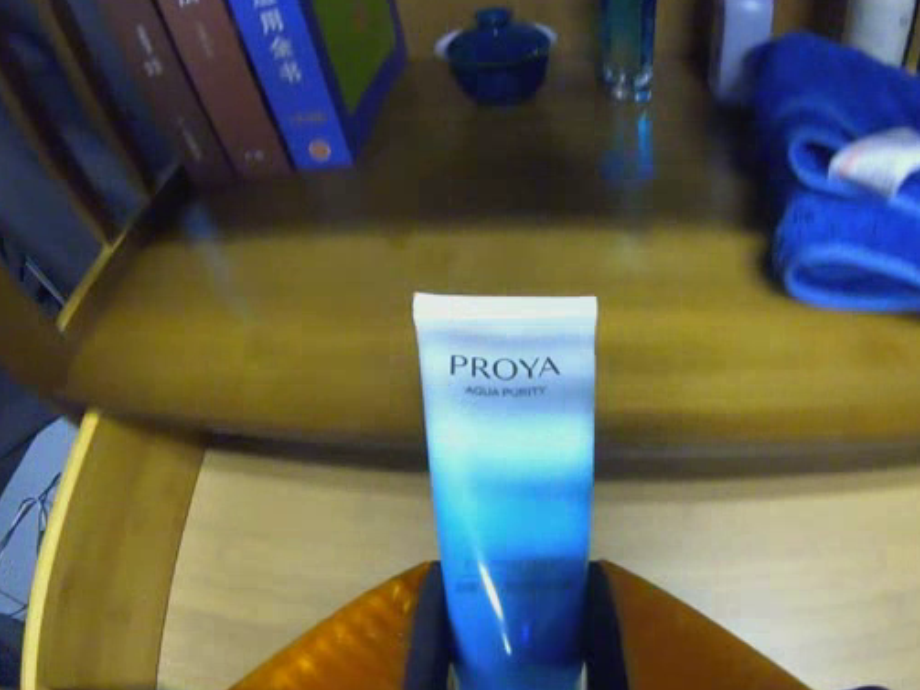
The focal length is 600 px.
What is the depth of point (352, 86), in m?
0.33
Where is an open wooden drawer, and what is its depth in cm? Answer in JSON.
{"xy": [800, 549], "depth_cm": 27.1}
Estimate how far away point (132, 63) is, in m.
0.26
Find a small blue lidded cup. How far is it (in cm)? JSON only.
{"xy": [498, 55], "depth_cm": 31.5}
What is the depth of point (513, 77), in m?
0.33
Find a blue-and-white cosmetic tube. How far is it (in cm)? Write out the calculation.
Location: (507, 476)
Endpoints: (435, 516), (592, 518)
Span in pixels = sqrt((592 - 435)^2 + (518 - 516)^2) = 157 px
True span: about 3.6 cm
Depth = focal length * true span / span in pixels = 600 * 3.6 / 157 = 13.8 cm
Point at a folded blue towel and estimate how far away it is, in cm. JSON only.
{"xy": [919, 183], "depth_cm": 18.9}
